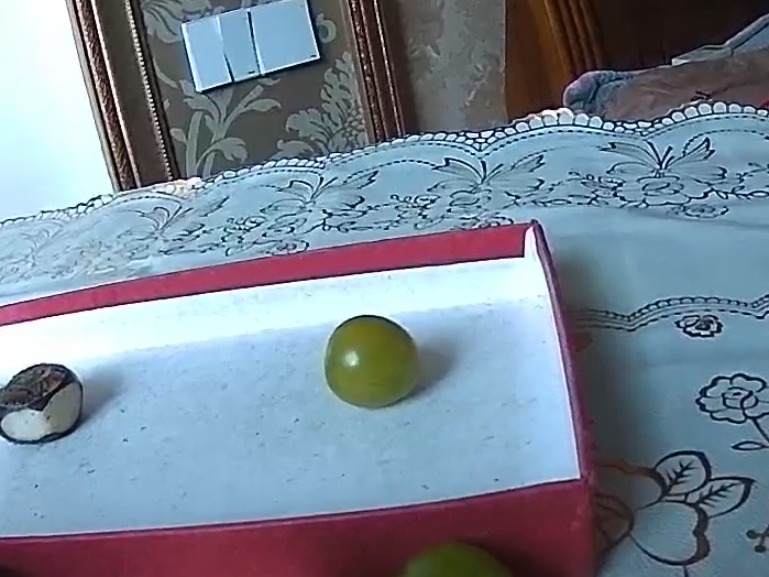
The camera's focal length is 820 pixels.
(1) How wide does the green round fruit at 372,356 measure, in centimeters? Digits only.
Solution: 3.3
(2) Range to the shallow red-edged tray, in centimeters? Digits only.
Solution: 27.9
